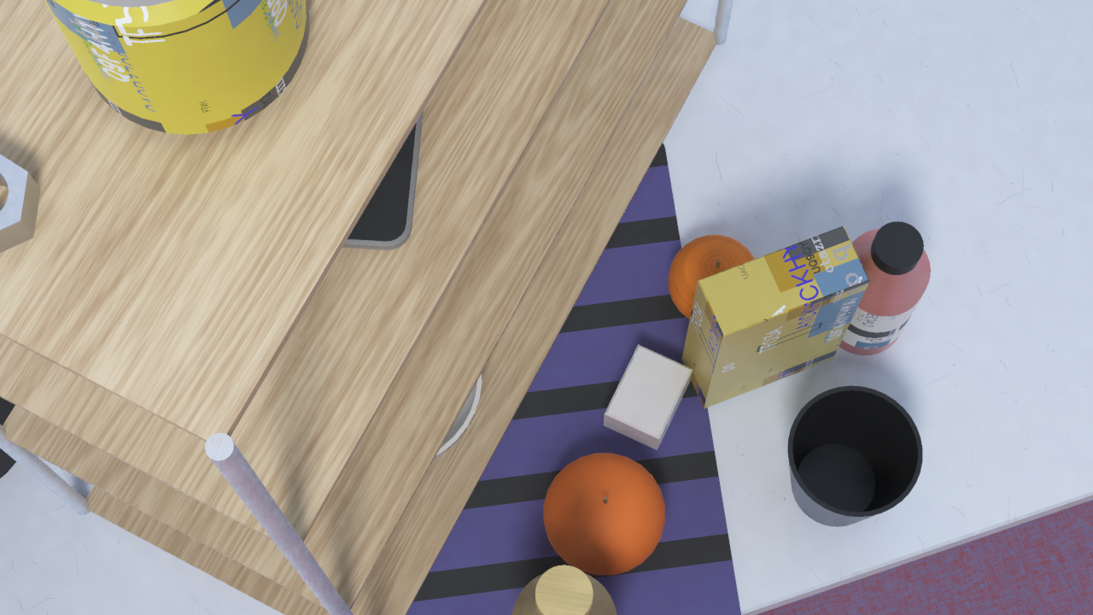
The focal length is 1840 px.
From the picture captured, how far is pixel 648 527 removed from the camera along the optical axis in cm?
113.6

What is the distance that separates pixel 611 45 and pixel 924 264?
23.8 cm

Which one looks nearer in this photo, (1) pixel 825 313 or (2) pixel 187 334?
(2) pixel 187 334

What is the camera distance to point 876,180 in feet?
4.18

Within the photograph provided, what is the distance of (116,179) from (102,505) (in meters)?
0.58

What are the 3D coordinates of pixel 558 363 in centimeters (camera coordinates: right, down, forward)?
(0.8, 3.7, 123.2)

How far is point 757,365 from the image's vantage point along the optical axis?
116.6 centimetres

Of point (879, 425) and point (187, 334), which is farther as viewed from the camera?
point (879, 425)

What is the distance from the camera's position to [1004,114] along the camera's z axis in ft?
4.23

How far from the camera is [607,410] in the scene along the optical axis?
1.19 meters

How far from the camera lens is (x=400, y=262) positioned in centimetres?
85.3

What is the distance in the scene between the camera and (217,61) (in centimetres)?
61.9

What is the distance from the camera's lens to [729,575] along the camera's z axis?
1.19 metres

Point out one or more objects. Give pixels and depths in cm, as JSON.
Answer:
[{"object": "box", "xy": [773, 316], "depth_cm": 107.3}, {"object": "bottle", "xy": [887, 286], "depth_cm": 112.8}]

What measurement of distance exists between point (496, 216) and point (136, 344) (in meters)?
0.44

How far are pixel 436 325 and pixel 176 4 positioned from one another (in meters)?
0.47

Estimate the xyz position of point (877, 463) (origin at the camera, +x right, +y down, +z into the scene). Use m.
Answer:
(0.215, 0.101, 1.194)

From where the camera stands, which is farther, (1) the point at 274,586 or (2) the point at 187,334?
(1) the point at 274,586
